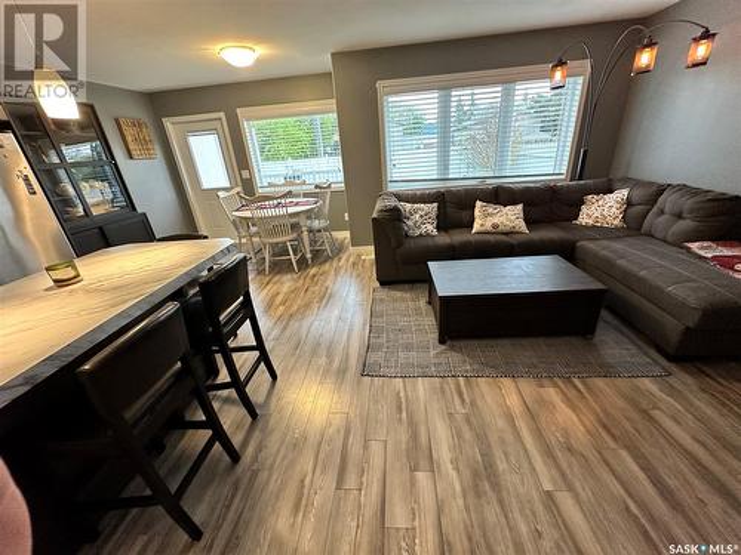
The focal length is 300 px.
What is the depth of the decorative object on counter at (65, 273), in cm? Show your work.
Edges: (49, 278), (79, 269)
True span ≈ 15.1 cm
Span in the image = √((79 - 49)² + (278 - 269)²) = 31 px
Distance from the camera = focal length · true span / span in the image = 300 · 15.1 / 31 = 146.1 cm
